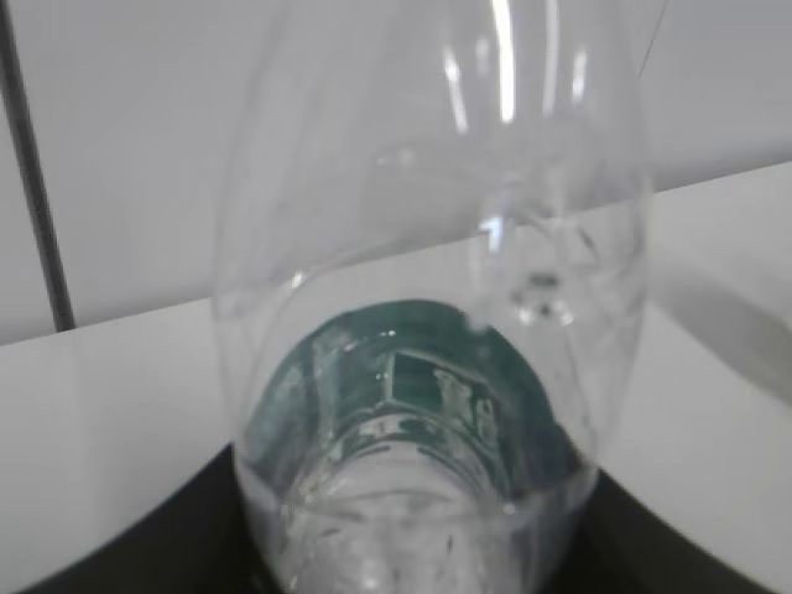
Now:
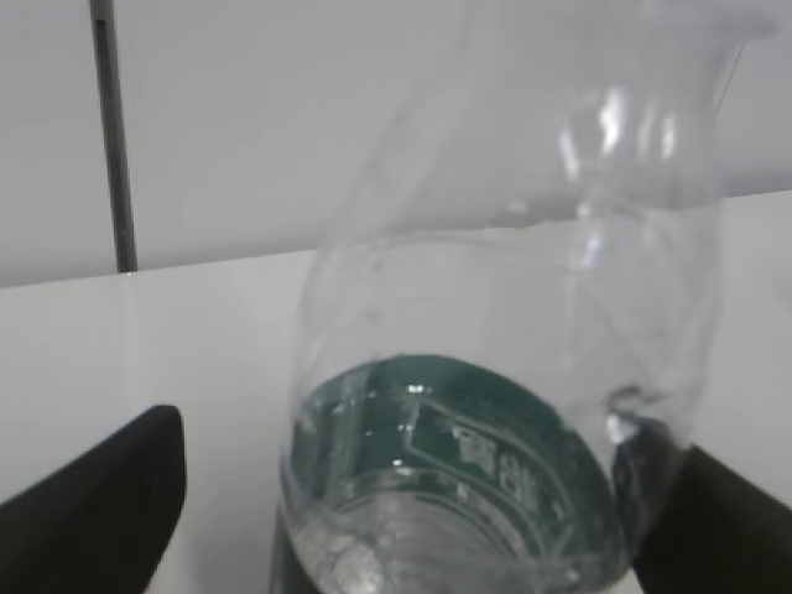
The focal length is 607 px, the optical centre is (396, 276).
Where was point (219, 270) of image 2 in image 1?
[153, 320]
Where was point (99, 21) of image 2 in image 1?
[17, 121]
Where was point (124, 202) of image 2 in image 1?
[56, 269]
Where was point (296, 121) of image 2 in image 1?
[217, 182]
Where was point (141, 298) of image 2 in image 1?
[79, 359]
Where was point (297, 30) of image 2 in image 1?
[211, 106]
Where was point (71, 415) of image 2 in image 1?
[22, 489]
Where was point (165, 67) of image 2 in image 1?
[85, 152]
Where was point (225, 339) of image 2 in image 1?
[160, 398]
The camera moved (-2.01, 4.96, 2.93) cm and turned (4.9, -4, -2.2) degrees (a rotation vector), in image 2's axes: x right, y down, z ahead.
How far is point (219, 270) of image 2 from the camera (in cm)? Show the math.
Same point in image 1: (153, 320)
Lens distortion: small
Without the rotation = (153, 320) rotated by (-4.9, 4, 2.2) degrees = (197, 362)
Shift in y = 362 − 270 = 92 px
Pixels from centre = 362 − 276 = 86 px
Depth = (focal length × move down − pixels from centre × move ahead) / shift = (607 × 4.96 − 86 × 2.93) / 92 = (3010.72 − 251.98) / 92 = 2758.74 / 92 = 30.0 cm
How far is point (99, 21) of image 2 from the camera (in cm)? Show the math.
Same point in image 1: (17, 121)
Lens distortion: small
Without the rotation = (17, 121) rotated by (-4.9, 4, 2.2) degrees = (85, 167)
Shift in y = 167 − 21 = 146 px
Pixels from centre = 167 − 276 = -109 px
Depth = (focal length × move down − pixels from centre × move ahead) / shift = (607 × 4.96 − (-109) × 2.93) / 146 = (3010.72 − (-319.37)) / 146 = 3330.09 / 146 = 22.8 cm
